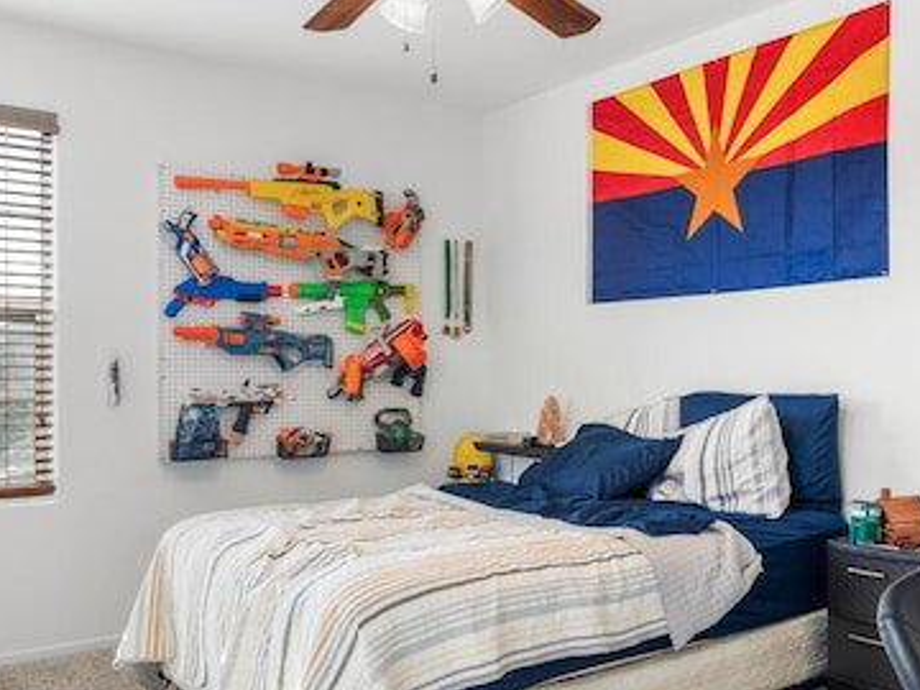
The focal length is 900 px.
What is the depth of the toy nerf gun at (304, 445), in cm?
435.5
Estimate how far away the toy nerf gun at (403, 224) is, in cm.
470.3
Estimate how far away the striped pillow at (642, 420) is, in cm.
387.7
